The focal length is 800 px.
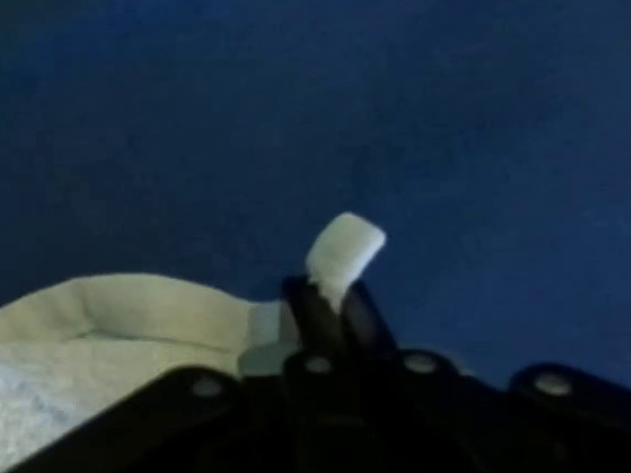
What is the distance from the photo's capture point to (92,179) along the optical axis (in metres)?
0.202

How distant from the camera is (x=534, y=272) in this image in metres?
0.217

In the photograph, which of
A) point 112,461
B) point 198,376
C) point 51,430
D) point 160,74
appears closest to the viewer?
point 112,461

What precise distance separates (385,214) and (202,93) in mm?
57

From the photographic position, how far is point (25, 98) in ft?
0.652

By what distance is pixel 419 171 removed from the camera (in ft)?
0.704

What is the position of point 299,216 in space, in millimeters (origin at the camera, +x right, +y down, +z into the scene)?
(-5, -5, 209)

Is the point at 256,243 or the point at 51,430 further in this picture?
the point at 256,243

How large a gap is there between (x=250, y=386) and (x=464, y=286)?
0.319ft

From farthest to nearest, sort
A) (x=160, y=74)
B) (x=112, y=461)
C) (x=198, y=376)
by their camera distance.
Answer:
1. (x=160, y=74)
2. (x=198, y=376)
3. (x=112, y=461)

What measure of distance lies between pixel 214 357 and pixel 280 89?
0.232 feet

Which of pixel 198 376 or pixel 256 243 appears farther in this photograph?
pixel 256 243

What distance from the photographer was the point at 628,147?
22.0 cm

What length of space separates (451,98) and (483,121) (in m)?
0.010

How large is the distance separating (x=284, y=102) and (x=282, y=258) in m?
0.040

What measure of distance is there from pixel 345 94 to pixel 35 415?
0.110 metres

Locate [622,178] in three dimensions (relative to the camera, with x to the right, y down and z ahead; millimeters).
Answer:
(76, -15, 220)

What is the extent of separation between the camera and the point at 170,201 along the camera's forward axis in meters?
0.205

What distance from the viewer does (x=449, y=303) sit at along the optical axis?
8.45 inches

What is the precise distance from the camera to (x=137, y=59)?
0.201 meters

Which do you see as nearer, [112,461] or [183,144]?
[112,461]

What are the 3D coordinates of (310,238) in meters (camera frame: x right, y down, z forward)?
(-0.002, 0.001, 0.210)

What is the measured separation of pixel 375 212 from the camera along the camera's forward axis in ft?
0.700
